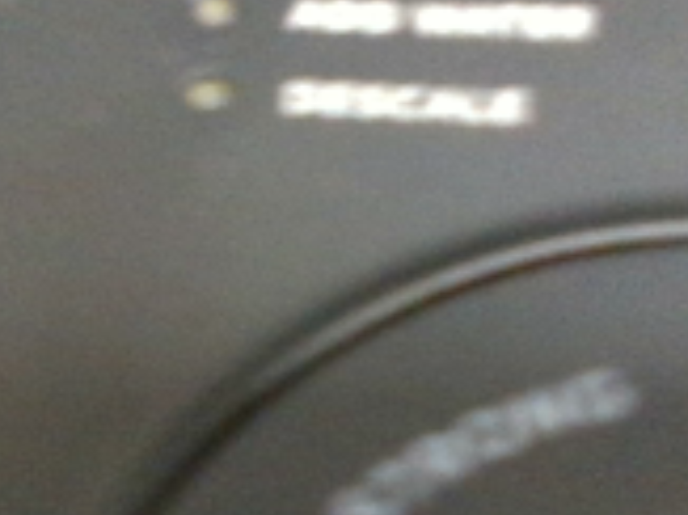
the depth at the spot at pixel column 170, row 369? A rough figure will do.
6 centimetres
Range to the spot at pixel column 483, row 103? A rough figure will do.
6 centimetres
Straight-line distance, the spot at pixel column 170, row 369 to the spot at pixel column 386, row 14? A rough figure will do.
2 centimetres
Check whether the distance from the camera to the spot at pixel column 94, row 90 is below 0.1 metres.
yes
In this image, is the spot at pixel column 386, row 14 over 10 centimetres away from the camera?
no
